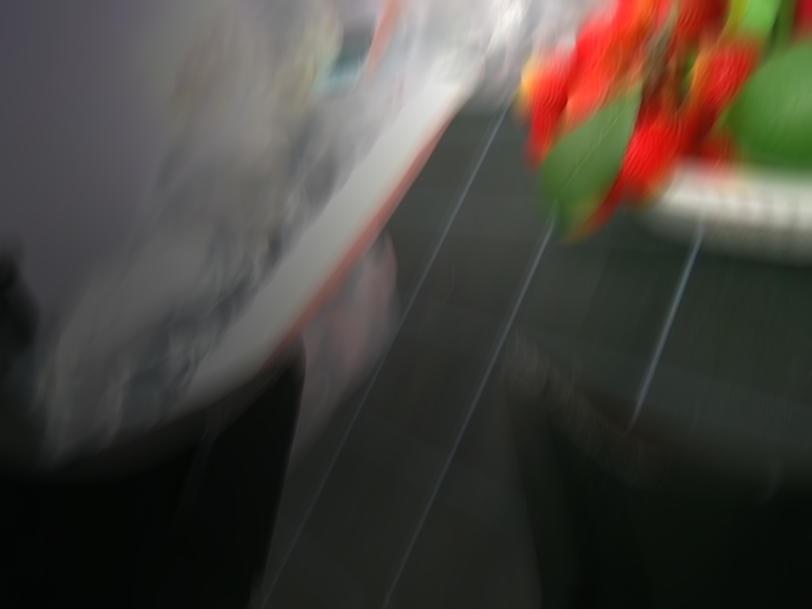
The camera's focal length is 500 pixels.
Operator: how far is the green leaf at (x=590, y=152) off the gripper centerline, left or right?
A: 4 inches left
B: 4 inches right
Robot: B
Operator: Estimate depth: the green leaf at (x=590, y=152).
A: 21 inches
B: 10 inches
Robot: B
